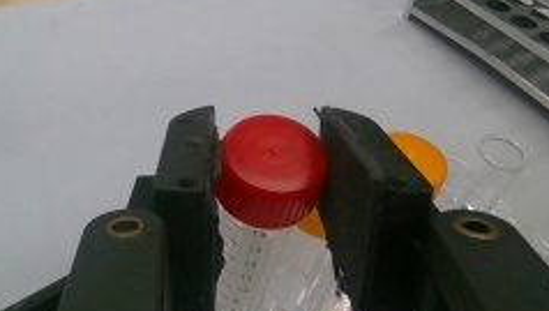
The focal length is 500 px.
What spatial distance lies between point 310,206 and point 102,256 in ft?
0.16

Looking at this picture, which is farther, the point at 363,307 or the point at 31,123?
the point at 31,123

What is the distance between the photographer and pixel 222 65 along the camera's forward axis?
35.2 centimetres

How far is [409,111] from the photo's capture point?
34.6cm

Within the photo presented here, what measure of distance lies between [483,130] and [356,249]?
0.29 metres

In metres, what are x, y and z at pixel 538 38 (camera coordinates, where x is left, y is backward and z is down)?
(-0.173, -0.349, -0.078)

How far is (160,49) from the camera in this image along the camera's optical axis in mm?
354

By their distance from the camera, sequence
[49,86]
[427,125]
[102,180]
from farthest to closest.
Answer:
[427,125] > [49,86] > [102,180]

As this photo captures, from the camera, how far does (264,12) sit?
40.8cm

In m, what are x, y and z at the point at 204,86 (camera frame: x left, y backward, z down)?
(0.048, -0.333, -0.047)

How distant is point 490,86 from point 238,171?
0.33 meters

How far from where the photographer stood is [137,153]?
0.927 ft

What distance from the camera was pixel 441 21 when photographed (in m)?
0.40

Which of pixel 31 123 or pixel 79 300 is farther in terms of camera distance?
pixel 31 123

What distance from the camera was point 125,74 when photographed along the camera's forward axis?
32.8 centimetres

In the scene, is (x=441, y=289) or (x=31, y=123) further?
(x=31, y=123)

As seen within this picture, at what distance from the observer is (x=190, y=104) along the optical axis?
1.042 ft

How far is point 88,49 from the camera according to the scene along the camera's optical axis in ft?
1.12

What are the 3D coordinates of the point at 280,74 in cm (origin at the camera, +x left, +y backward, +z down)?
(-0.3, -35.3, -5.7)

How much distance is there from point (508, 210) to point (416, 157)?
0.623ft

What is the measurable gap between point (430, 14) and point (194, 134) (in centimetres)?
36.0

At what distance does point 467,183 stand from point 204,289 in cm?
25.6

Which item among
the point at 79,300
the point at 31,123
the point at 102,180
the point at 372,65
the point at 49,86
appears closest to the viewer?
the point at 79,300
